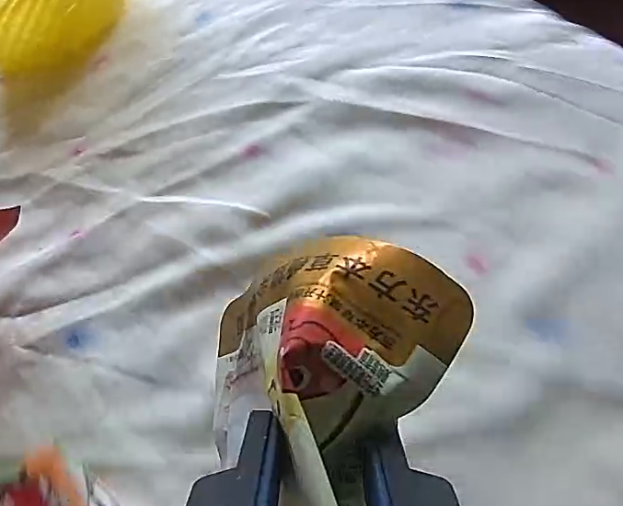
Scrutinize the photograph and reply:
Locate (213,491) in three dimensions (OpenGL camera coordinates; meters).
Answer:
(-0.016, -0.039, -0.086)

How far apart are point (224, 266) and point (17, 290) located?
7.8cm

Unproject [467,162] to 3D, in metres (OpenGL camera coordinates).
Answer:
(0.057, 0.034, -0.202)

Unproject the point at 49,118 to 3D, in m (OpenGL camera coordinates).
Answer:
(-0.122, 0.064, -0.240)

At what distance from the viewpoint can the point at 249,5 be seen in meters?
0.28

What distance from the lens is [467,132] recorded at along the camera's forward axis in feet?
0.69

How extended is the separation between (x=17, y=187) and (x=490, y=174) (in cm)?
18.9

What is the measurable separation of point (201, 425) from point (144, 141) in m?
0.12

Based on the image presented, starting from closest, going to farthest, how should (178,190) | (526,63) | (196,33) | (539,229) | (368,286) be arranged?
1. (368,286)
2. (539,229)
3. (178,190)
4. (526,63)
5. (196,33)

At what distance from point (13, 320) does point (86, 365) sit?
0.04 meters

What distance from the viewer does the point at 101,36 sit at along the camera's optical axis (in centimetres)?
27.9

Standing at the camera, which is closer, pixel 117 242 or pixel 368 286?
pixel 368 286

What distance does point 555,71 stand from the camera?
23.1 centimetres

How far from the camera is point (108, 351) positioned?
170mm

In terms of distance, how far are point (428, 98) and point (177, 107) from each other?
0.10 m

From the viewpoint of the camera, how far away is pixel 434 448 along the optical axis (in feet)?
0.47

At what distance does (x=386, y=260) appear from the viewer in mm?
119

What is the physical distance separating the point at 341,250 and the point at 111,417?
3.55 inches

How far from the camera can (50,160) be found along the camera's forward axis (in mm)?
223

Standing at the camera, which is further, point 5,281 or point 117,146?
point 117,146

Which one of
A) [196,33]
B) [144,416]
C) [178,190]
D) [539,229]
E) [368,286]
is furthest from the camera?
[196,33]

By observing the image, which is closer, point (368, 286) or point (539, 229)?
point (368, 286)

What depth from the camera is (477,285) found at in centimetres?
17.3
